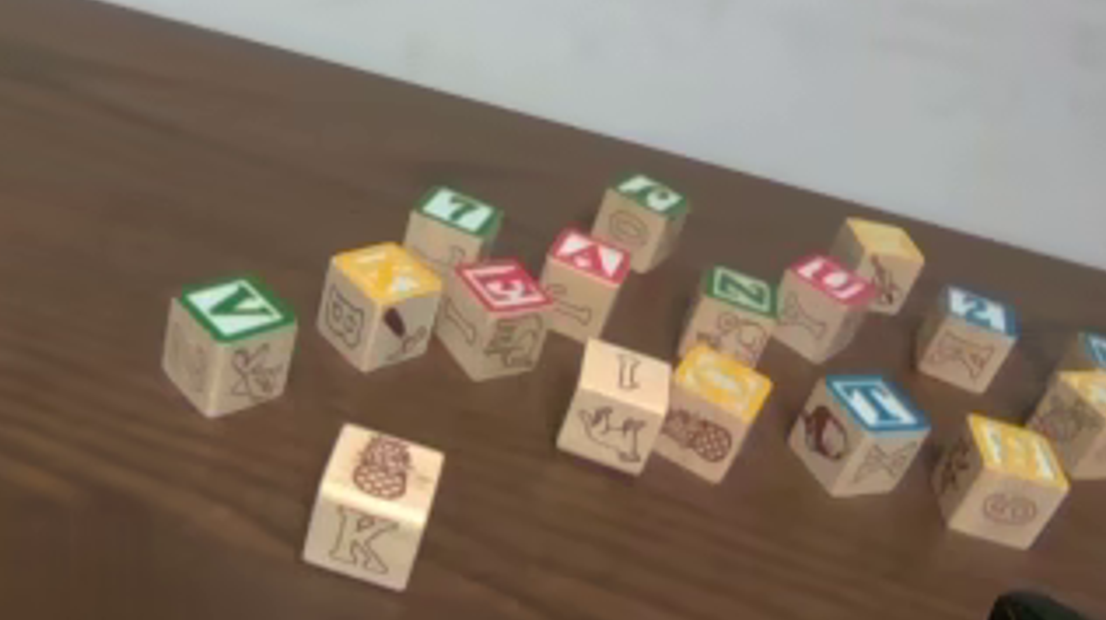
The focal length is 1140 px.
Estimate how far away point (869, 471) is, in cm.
39.3
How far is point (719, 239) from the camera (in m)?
0.55
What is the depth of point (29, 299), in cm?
38.9
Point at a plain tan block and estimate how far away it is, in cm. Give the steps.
Pixel: (621, 408)
Edges: (600, 465), (634, 354)
Span in the image = sqrt((634 - 600)^2 + (465 - 354)^2) = 116 px
Real span: about 3.8 cm
Distance from the camera = focal length * real span / span in the image = 1140 * 3.8 / 116 = 37.3 cm
